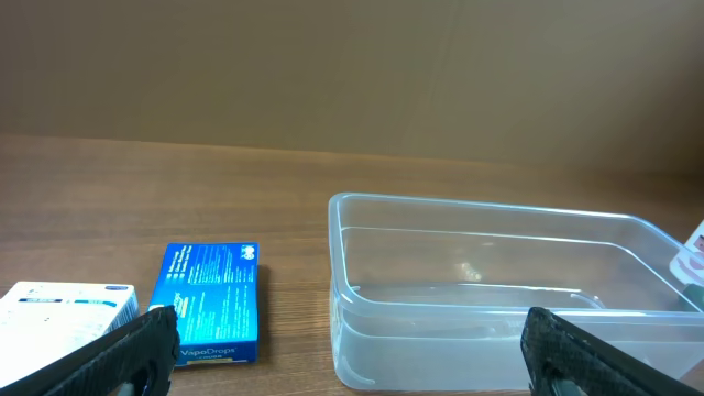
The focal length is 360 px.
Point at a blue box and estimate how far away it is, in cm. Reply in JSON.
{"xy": [211, 301], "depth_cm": 27.1}
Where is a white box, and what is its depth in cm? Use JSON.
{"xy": [61, 317], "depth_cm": 23.0}
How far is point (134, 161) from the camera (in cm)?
49.7
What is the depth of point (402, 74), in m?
0.573
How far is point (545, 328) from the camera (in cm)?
8.5
